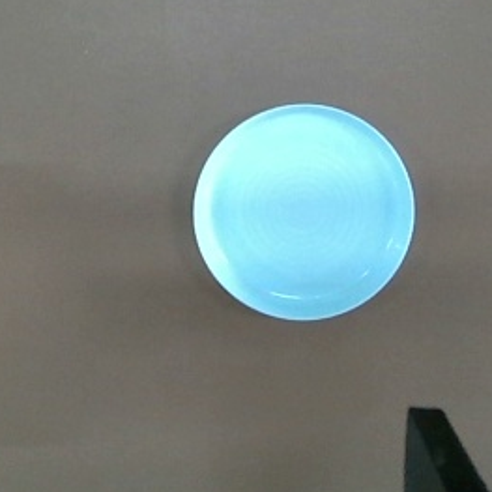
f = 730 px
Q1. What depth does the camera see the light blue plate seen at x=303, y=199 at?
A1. The light blue plate seen at x=303, y=199 is at a depth of 0.614 meters.

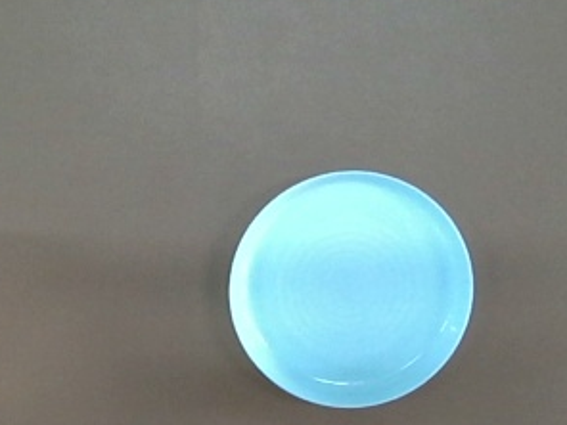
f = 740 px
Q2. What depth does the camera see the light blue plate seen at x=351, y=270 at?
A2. The light blue plate seen at x=351, y=270 is at a depth of 0.568 meters.

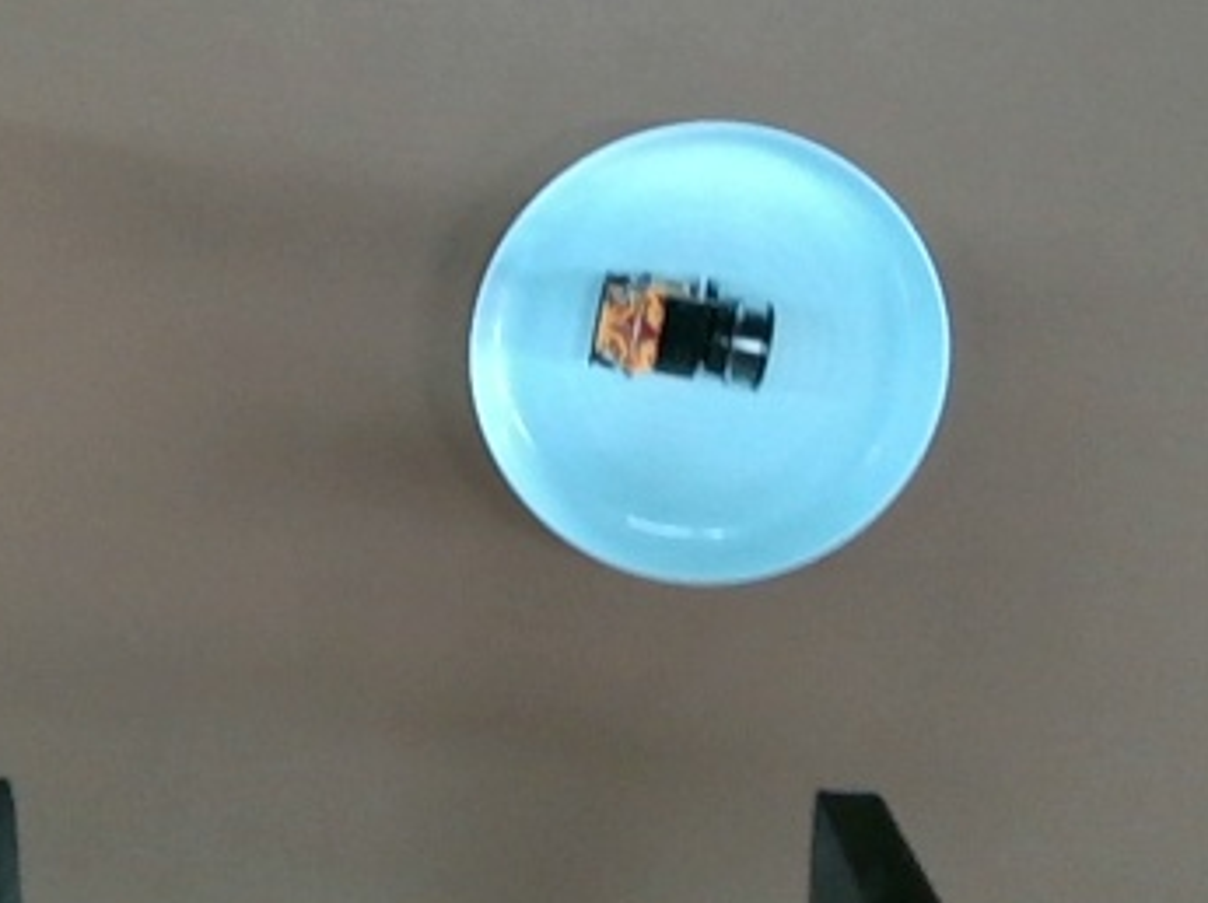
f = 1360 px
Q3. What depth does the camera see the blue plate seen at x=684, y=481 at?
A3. The blue plate seen at x=684, y=481 is at a depth of 0.541 meters.

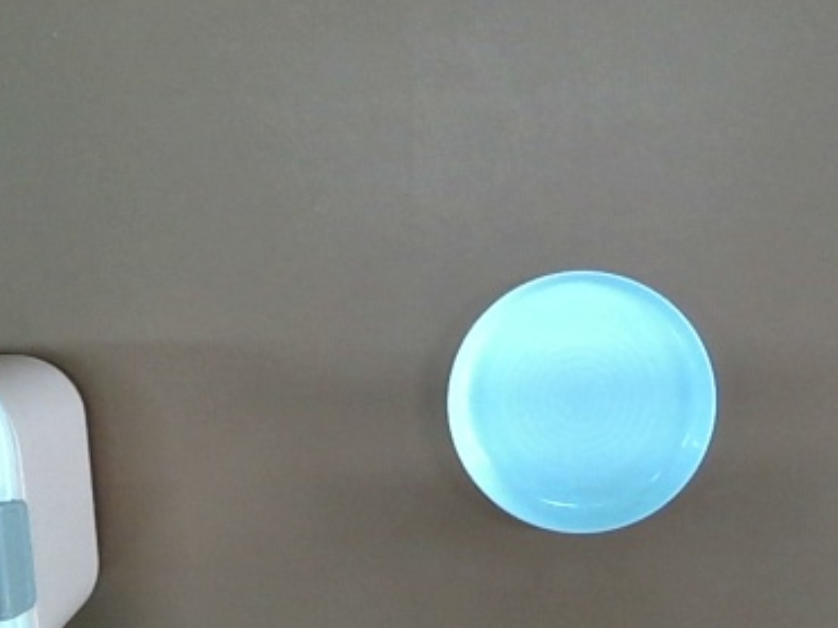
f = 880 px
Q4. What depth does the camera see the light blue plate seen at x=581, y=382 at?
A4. The light blue plate seen at x=581, y=382 is at a depth of 0.610 meters.

